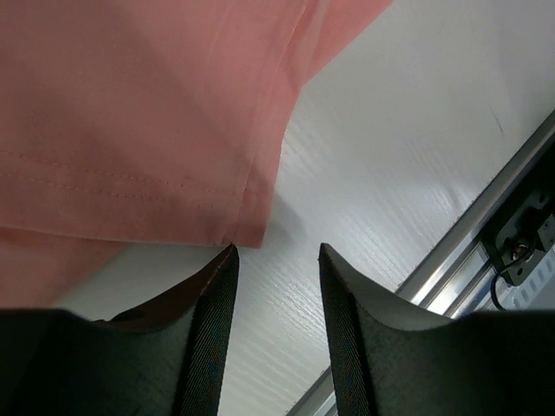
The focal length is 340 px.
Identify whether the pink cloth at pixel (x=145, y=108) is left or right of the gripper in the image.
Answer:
left
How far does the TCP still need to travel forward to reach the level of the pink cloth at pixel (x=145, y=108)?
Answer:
roughly 22 mm
